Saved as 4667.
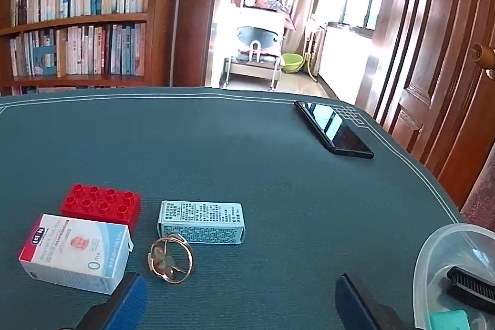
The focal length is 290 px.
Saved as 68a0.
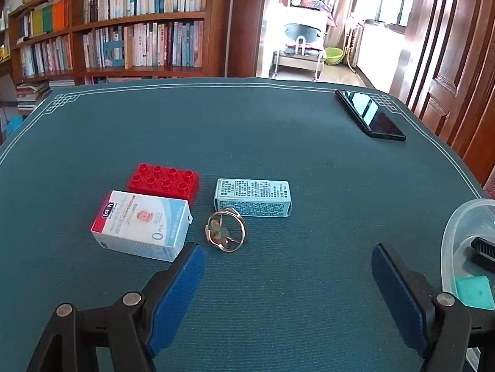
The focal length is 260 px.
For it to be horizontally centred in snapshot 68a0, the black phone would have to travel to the left.
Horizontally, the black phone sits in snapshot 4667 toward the right.
